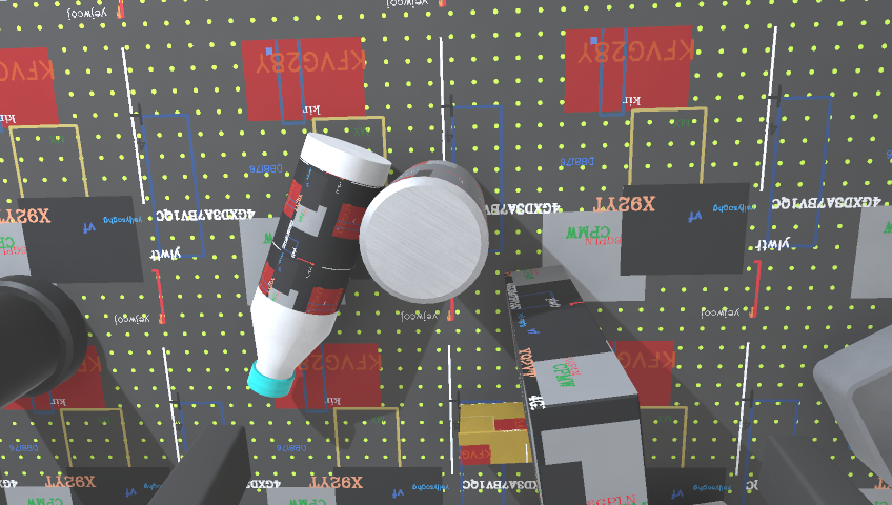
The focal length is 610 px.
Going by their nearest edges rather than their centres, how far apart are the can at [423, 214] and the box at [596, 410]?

3.3 cm

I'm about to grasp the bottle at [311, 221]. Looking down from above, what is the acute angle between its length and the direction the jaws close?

69 deg

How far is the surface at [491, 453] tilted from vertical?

90 deg

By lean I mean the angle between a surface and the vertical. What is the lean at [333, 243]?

61 deg

